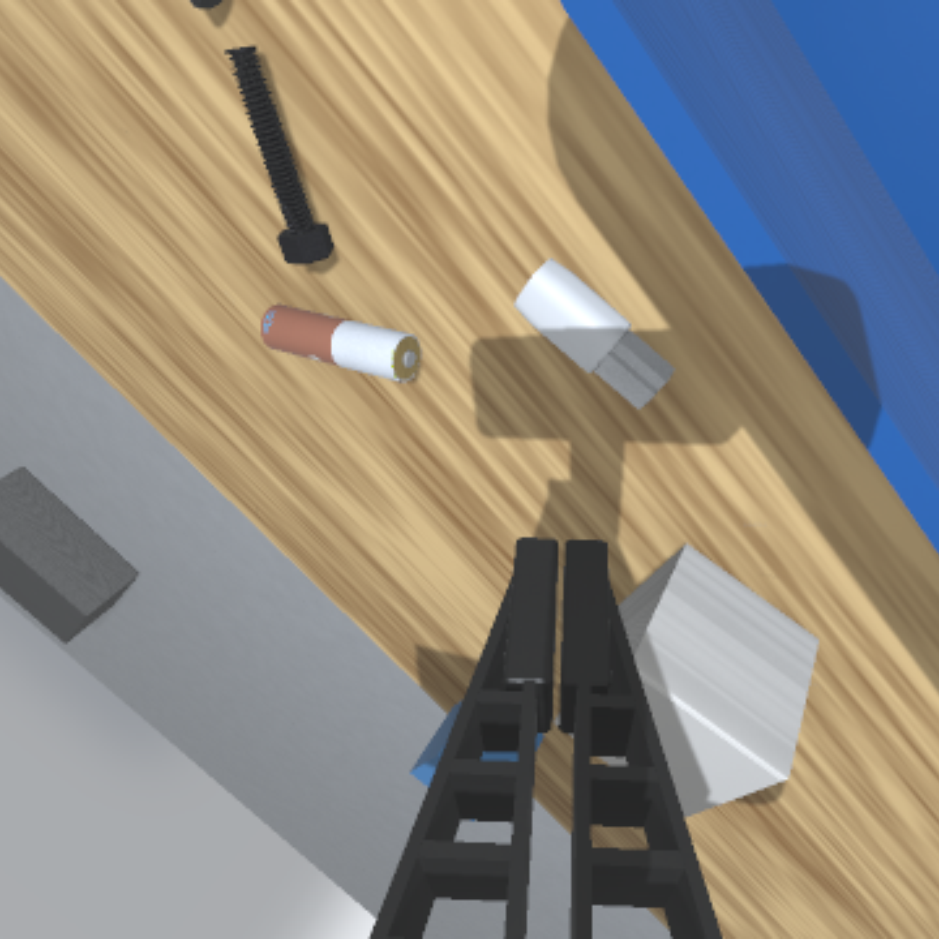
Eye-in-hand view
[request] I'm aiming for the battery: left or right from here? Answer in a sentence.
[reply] I'd say left.
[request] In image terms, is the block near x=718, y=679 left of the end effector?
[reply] no
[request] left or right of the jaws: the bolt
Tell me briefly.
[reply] Left, no doubt.
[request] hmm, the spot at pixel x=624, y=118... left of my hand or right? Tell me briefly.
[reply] right
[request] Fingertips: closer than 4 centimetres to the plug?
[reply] no
